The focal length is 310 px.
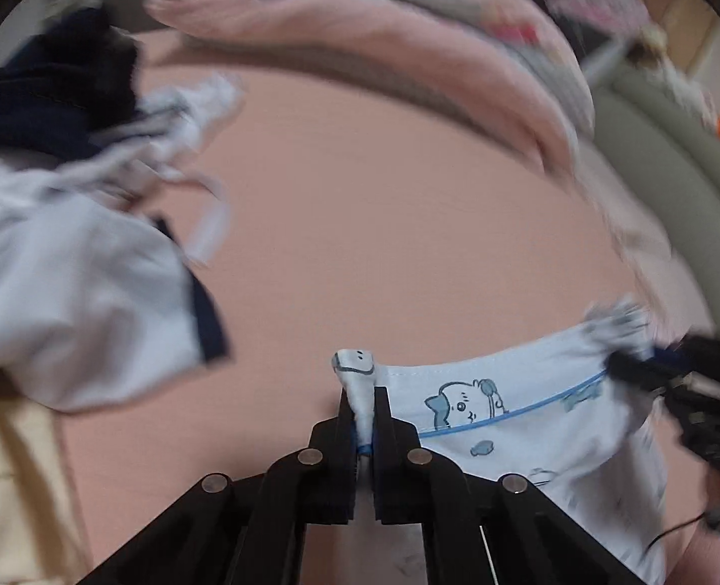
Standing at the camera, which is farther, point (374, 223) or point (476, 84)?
point (476, 84)

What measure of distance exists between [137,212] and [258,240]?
0.262 ft

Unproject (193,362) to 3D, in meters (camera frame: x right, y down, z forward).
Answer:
(-0.069, 0.028, 0.113)

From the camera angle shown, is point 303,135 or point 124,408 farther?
point 303,135

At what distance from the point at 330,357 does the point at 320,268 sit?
50 mm

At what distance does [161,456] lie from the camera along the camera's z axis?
0.285 ft

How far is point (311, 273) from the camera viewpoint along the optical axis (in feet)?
0.528

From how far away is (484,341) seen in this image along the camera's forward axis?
0.173 m

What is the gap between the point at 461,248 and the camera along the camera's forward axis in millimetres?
219

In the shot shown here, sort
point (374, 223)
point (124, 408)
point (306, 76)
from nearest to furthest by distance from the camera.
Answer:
point (124, 408) → point (374, 223) → point (306, 76)

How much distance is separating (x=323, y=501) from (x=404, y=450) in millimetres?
29

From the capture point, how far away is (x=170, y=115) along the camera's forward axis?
0.606 feet

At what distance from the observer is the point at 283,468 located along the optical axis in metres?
0.063

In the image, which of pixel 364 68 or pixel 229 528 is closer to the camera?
pixel 229 528

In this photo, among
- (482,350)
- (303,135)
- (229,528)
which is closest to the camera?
(229,528)

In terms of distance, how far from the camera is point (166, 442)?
0.297 feet

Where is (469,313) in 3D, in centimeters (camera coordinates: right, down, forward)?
(6.7, 1.2, 18.2)

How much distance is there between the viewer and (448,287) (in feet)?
0.620

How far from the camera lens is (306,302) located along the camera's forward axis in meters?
0.150

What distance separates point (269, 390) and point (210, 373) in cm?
2.6

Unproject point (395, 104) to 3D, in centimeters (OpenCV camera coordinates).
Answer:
(4.8, -26.5, 37.7)

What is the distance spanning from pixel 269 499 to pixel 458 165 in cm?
34.6

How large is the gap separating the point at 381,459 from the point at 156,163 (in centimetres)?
21.3
